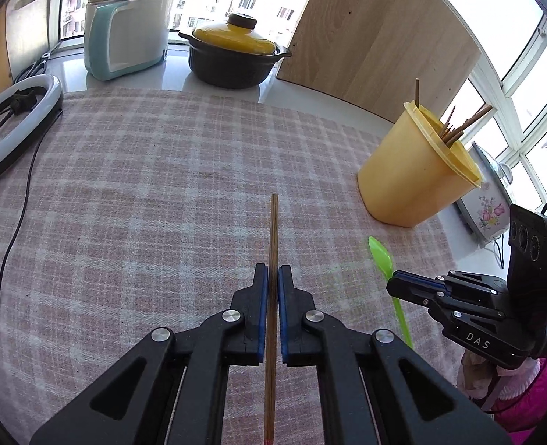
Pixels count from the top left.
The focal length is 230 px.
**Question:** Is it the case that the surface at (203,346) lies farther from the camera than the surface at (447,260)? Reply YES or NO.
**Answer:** NO

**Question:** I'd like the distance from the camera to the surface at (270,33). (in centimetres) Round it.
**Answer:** 42 centimeters

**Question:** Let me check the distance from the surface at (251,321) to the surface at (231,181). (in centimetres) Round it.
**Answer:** 18 centimeters

